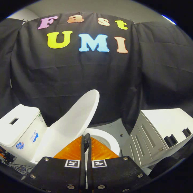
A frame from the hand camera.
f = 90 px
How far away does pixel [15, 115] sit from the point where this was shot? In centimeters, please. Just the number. 32.9
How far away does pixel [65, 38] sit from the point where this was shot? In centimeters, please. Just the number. 84.5
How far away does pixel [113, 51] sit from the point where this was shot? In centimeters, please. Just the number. 102.4
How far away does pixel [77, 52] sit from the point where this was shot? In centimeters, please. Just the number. 93.8
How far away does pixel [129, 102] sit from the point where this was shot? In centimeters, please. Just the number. 130.1
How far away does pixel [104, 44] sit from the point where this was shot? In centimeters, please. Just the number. 97.2
